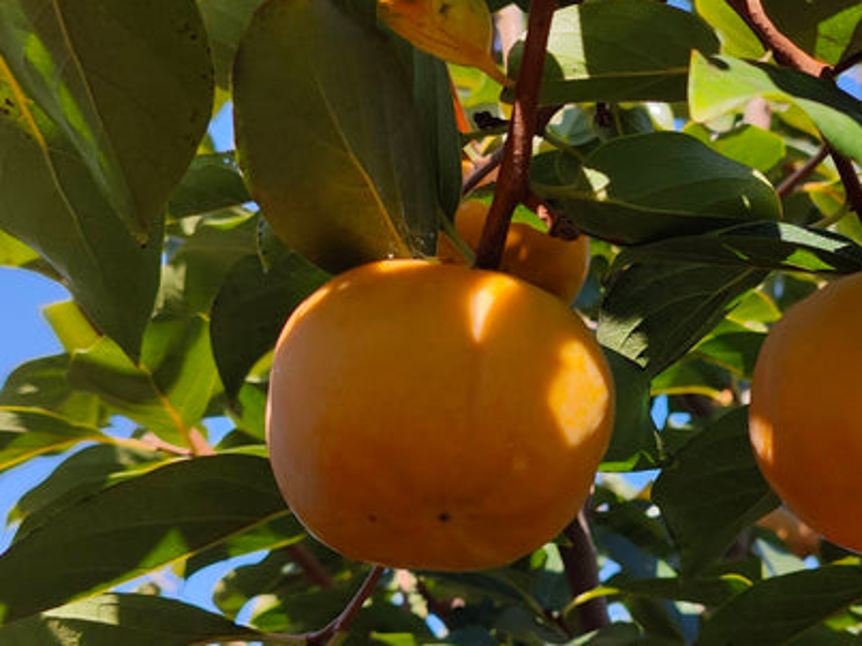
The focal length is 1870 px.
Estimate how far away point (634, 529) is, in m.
0.768
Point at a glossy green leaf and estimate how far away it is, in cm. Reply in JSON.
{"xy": [830, 120], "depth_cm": 38.8}
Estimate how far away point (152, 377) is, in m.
0.642
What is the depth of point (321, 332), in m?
0.386
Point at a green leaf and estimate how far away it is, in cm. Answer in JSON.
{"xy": [704, 283], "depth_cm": 47.6}
